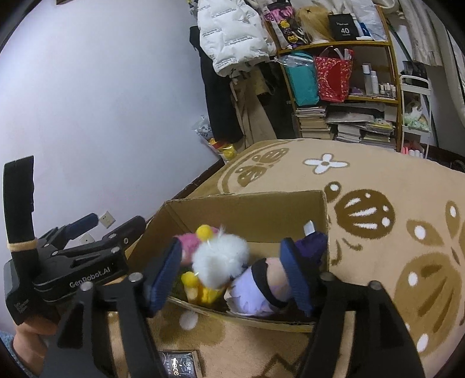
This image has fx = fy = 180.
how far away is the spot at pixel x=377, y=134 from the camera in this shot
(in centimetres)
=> Around 78.0 cm
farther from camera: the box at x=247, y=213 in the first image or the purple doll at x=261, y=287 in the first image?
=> The box
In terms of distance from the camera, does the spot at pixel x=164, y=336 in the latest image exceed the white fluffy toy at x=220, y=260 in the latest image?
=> Yes
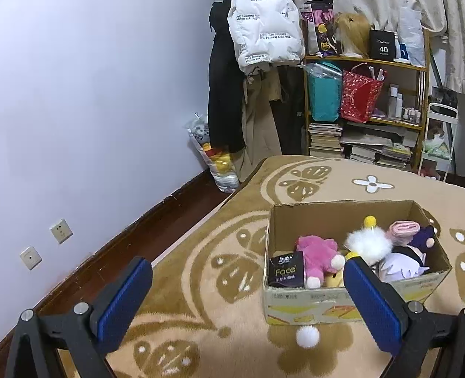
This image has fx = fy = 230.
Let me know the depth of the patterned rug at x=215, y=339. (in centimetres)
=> Around 26.6 cm
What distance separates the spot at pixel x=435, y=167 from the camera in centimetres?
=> Around 95.9 cm
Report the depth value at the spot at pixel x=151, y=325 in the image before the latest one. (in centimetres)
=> Around 21.8 cm
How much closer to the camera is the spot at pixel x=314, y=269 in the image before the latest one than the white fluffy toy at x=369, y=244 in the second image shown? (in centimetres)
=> 15.5 cm
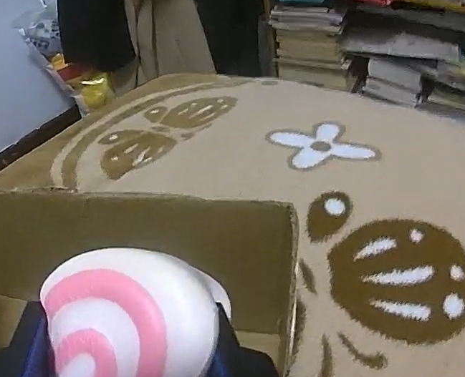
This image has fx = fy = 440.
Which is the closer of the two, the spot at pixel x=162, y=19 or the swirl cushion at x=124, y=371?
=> The swirl cushion at x=124, y=371
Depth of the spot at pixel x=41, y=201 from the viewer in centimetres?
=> Around 22.2 cm
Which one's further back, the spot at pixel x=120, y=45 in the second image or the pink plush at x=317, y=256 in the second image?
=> The spot at pixel x=120, y=45 in the second image
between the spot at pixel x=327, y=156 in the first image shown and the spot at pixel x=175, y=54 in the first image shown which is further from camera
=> The spot at pixel x=175, y=54 in the first image shown
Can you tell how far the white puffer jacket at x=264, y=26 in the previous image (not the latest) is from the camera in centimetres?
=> Around 77.5 cm
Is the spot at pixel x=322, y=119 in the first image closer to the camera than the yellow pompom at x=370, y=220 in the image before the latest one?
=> No
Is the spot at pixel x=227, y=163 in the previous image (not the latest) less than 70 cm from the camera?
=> No
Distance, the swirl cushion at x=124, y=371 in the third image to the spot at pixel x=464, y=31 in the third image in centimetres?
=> Around 112.7 cm
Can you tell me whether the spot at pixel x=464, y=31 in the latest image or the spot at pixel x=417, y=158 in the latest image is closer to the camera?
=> The spot at pixel x=417, y=158 in the latest image
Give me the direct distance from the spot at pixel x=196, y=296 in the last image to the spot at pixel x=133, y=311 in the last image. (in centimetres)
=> Around 1.6 cm
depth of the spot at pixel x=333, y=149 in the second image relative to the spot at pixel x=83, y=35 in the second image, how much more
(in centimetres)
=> Around 53.7 cm
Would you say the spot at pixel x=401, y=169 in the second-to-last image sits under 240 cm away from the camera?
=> Yes
